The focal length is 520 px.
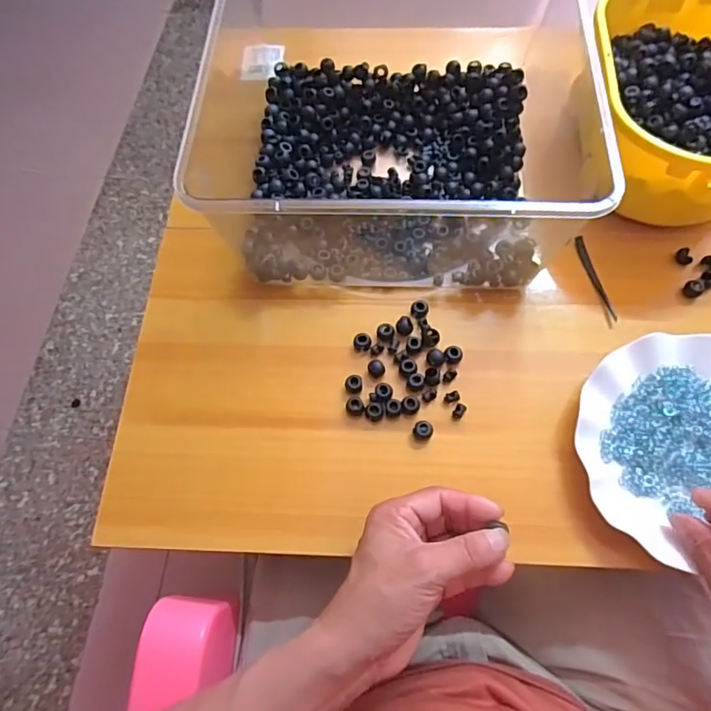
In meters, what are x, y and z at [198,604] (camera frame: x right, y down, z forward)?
(-0.118, 0.187, 0.394)

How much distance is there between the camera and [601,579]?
1.410 feet

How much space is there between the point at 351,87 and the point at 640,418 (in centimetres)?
43.0

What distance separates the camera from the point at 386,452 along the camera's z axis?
424 millimetres

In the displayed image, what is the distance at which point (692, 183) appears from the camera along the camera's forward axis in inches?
16.39

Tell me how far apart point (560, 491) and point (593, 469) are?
0.04 m

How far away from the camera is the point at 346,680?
30.7 cm

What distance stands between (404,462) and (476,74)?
1.332ft

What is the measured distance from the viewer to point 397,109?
55.4cm

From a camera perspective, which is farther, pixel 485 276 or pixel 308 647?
pixel 485 276

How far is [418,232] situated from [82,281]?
0.88 meters

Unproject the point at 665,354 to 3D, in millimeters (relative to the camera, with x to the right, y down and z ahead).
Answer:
(254, -1, 429)

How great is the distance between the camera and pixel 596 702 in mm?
400

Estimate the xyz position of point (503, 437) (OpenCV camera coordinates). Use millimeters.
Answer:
(120, 67, 428)

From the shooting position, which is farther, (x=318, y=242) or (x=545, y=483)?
(x=318, y=242)

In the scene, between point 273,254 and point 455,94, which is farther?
point 455,94

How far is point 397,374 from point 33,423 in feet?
2.71

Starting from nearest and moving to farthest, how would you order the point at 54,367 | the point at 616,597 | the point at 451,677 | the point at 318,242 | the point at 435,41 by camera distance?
the point at 451,677, the point at 616,597, the point at 318,242, the point at 435,41, the point at 54,367

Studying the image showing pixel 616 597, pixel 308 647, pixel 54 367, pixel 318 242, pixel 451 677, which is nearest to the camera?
pixel 308 647

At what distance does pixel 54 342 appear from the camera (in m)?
1.02

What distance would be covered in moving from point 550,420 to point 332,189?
0.980ft

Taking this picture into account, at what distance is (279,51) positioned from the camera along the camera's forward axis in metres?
0.63

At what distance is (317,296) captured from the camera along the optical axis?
1.591ft
